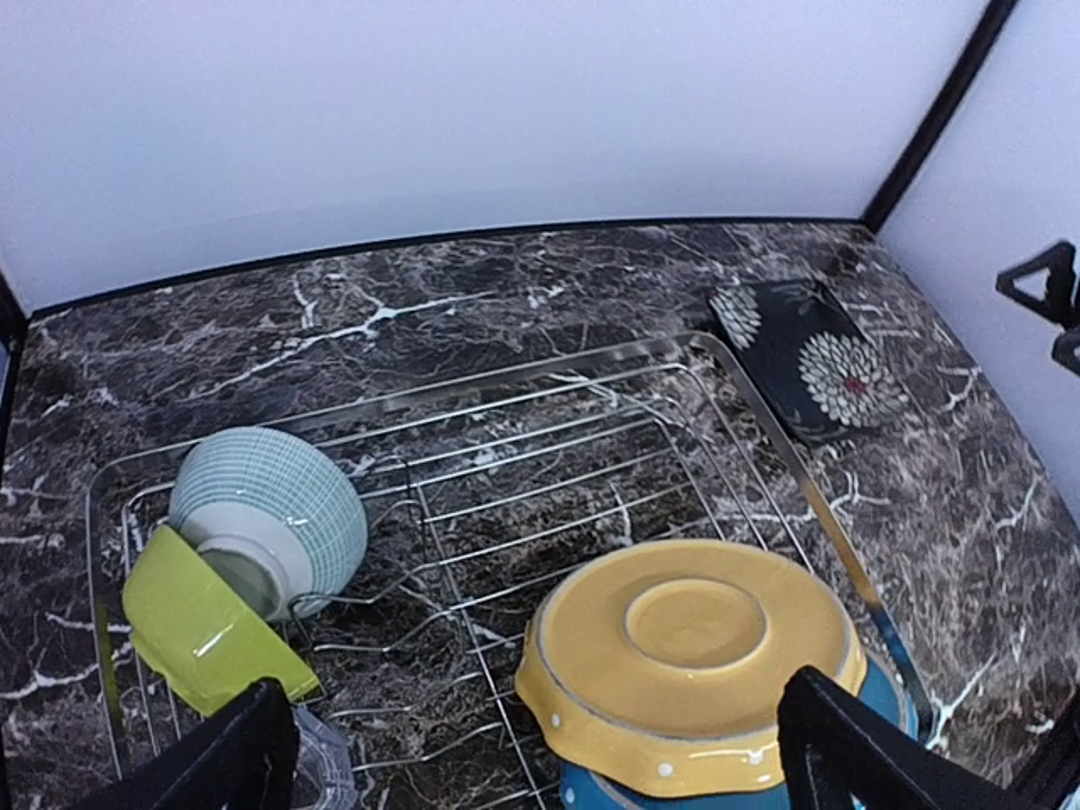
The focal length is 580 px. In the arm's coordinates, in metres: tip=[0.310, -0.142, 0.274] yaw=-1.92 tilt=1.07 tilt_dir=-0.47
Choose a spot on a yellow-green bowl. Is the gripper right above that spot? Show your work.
Yellow-green bowl: at (196, 633)
Spot straight below the gripper: (449, 758)
Error right in the image ≈ -0.116 m
Error up in the image ≈ 0.034 m
Image right, in the arm's axes = (cos(yaw), sin(yaw)) = (cos(-1.92), sin(-1.92)) = (-0.342, -0.940)
Image up, in the arm's axes = (-sin(yaw), cos(yaw)) = (0.940, -0.342)
Move = error right × image right + error up × image up = -0.116 × (-0.342, -0.940) + 0.034 × (0.940, -0.342) = (0.072, 0.097) m
New position = tip + move = (0.310, -0.142) + (0.072, 0.097) = (0.382, -0.045) m
Length of the move = √(0.072² + 0.097²) = 0.121 m
Lined up (within 0.02 m)? 0.121 ≥ 0.02, so no
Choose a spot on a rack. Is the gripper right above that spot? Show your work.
Rack: at (503, 476)
Spot straight below the gripper: (449, 758)
Error right in the image ≈ 0.031 m
Error up in the image ≈ 0.199 m
Image right, in the arm's axes = (cos(yaw), sin(yaw)) = (cos(-1.92), sin(-1.92)) = (-0.342, -0.940)
Image up, in the arm's axes = (-sin(yaw), cos(yaw)) = (0.940, -0.342)
Move = error right × image right + error up × image up = 0.031 × (-0.342, -0.940) + 0.199 × (0.940, -0.342) = (0.176, -0.097) m
New position = tip + move = (0.310, -0.142) + (0.176, -0.097) = (0.486, -0.239) m
Length of the move = √(0.176² + (-0.097)²) = 0.201 m
Lined up (within 0.02 m)? 0.201 ≥ 0.02, so no
